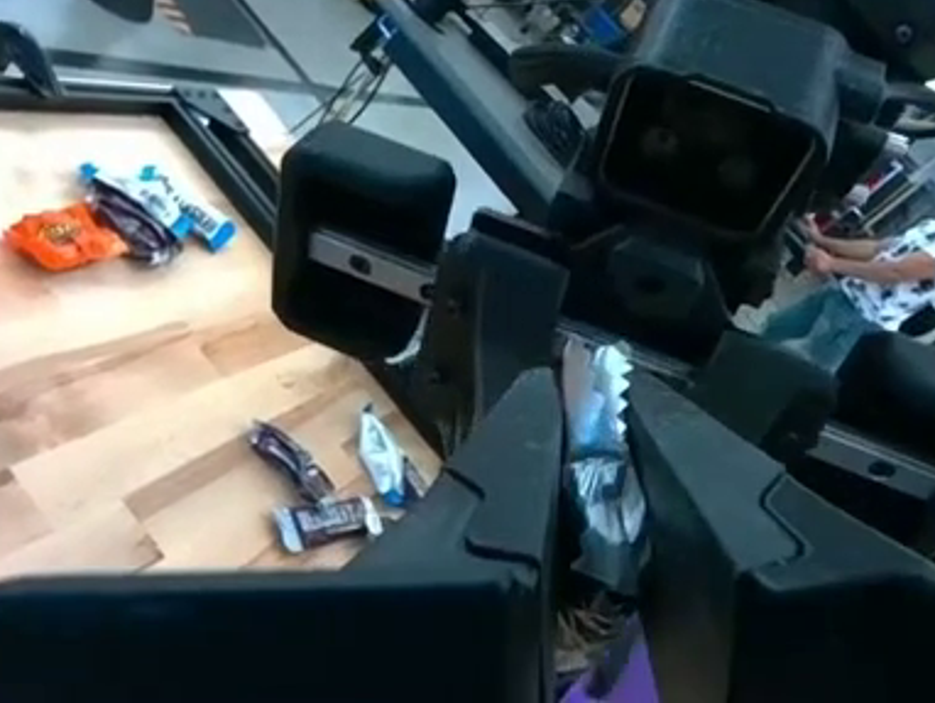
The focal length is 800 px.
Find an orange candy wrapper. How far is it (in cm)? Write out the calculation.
Position in the image: (62, 238)
Endpoints: (17, 250), (107, 227)
Size in the image = √((107 - 17)² + (250 - 227)²) = 93 px
Actual size ≈ 6.3 cm
Depth = focal length × actual size / size in the image = 800 × 6.3 / 93 = 54.2 cm
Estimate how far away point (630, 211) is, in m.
0.200
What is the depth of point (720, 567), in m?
0.068
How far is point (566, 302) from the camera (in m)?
0.202
